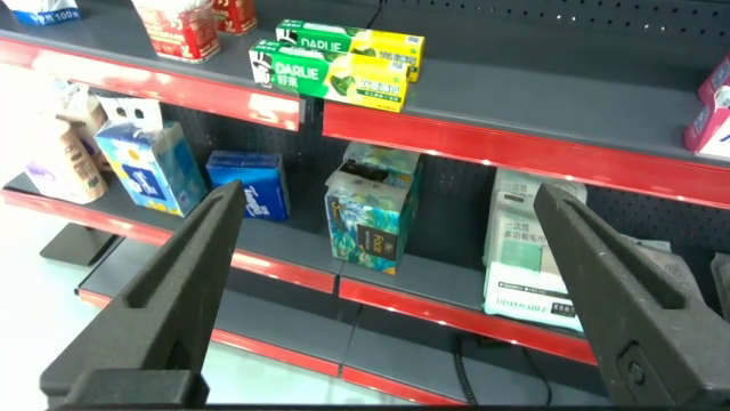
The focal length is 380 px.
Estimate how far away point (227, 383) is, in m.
1.047
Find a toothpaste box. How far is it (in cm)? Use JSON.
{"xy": [148, 154], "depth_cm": 67.2}
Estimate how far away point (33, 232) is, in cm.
131.7
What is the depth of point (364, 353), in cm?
95.4
